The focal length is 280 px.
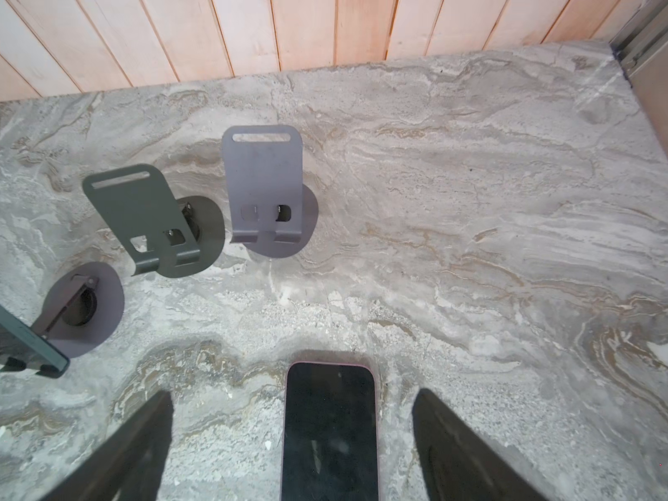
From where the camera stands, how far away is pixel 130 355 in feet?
0.766

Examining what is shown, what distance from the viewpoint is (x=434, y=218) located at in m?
0.286

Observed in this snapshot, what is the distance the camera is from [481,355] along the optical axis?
0.249 meters

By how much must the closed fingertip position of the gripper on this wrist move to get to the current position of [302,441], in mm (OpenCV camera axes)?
(-12, 89, 122)

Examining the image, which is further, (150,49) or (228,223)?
(150,49)

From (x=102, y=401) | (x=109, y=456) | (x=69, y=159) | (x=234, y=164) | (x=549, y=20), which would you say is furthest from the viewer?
(x=549, y=20)

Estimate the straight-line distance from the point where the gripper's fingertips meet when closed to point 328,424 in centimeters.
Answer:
14.9

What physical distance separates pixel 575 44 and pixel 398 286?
0.345 metres

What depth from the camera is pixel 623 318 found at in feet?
0.864

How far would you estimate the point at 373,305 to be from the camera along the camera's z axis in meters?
0.258

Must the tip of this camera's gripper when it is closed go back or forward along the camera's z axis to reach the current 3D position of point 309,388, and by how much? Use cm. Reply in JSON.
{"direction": "forward", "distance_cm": 13.3}

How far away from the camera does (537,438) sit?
0.233 meters

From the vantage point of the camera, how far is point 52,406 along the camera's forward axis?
0.712ft

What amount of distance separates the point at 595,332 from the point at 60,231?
1.685 ft

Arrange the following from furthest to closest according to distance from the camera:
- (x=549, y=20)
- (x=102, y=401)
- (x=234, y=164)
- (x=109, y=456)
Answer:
(x=549, y=20) > (x=102, y=401) > (x=234, y=164) > (x=109, y=456)

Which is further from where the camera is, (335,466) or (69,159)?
(69,159)

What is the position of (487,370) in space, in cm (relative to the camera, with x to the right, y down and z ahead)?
(12.1, 9.0, 24.6)

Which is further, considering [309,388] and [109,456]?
[309,388]

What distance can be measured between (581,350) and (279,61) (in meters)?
0.406

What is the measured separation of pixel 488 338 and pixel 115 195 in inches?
12.20

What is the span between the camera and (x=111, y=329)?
239 millimetres

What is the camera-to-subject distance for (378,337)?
0.820 feet

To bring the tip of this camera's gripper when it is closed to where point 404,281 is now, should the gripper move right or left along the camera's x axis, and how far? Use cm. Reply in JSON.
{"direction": "right", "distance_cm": 7.5}

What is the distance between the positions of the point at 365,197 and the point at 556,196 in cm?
17.8

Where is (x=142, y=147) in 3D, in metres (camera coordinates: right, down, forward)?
(-0.229, -0.115, 0.304)

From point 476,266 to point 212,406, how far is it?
0.257 metres

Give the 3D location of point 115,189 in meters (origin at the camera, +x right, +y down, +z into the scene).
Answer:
(-0.155, -0.040, 0.178)
